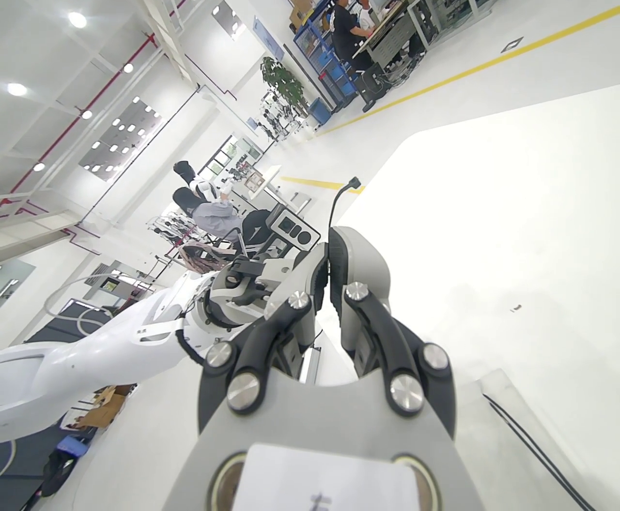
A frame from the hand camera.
Tell me the distance from the viewpoint to the surface at (154, 235). Report lengths in meters.

roughly 5.32 m

How far apart, point to point, are the surface at (193, 92) and the surface at (154, 235) (meters)?

roughly 3.61 m

Would you say the surface at (119, 71) sits under 10 m away from the camera?

yes

What's the camera depth reading for the surface at (579, 303) (meters)?

roughly 0.22 m

